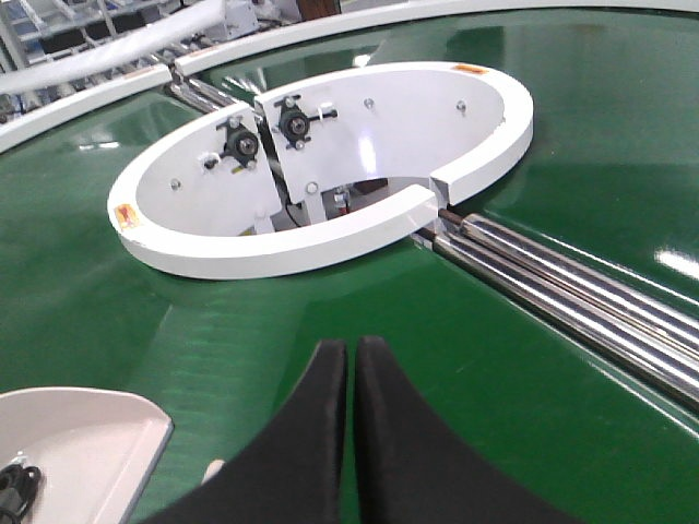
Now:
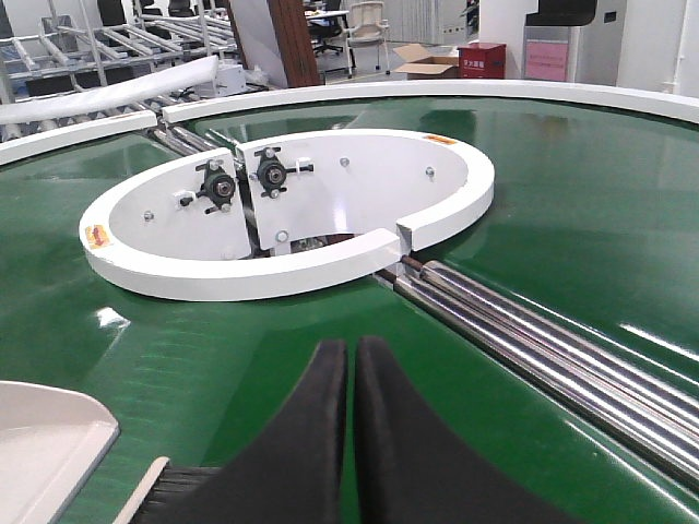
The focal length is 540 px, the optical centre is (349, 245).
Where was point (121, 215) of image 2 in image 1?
[148, 188]
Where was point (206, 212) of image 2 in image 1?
[233, 172]
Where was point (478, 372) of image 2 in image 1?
[532, 341]
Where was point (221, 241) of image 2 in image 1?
[251, 200]
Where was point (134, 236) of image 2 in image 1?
[164, 208]
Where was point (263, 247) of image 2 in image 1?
[294, 200]
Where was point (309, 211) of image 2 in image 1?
[337, 158]
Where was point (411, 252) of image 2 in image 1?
[448, 206]
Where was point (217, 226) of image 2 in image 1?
[245, 185]
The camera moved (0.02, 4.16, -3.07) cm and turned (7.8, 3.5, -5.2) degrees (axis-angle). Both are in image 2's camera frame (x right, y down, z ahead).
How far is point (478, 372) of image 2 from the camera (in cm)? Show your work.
Match in image 1: (532, 341)
Lens distortion: small
Corrected for the turn = (532, 341) rotated by (-7.8, -3.5, 5.2) degrees = (489, 432)
Parallax in y = 432 − 372 = 60 px
Pixels from centre = 432 − 245 = 187 px
Depth = (focal length × move down − pixels from centre × move ahead) ÷ parallax = (540 × 4.16 − 187 × (-3.07)) ÷ 60 = (2246.4 − (-574.09)) ÷ 60 = 2820.49 ÷ 60 = 47.0 cm
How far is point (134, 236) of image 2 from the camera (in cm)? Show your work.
Match in image 1: (164, 208)
Lens distortion: small
Corrected for the turn = (164, 208) rotated by (-7.8, -3.5, 5.2) degrees = (128, 263)
Parallax in y = 263 − 236 = 27 px
Pixels from centre = 263 − 245 = 18 px
Depth = (focal length × move down − pixels from centre × move ahead) ÷ parallax = (540 × 4.16 − 18 × (-3.07)) ÷ 27 = (2246.4 − (-55.26)) ÷ 27 = 2301.66 ÷ 27 = 85.2 cm
